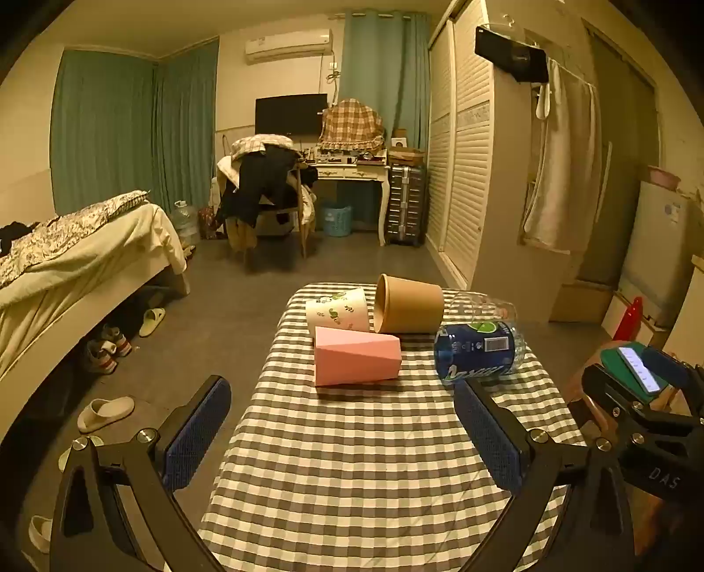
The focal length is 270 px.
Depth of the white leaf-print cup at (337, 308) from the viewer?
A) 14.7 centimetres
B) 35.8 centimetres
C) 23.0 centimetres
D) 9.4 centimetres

B)

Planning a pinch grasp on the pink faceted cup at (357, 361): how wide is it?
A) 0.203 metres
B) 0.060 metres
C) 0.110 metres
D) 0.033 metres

B)

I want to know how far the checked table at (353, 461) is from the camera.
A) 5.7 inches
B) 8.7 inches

B)

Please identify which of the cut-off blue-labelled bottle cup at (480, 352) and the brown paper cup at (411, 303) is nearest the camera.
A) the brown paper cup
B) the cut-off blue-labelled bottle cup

B)

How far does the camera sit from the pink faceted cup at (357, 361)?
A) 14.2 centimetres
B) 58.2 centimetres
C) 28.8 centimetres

C)

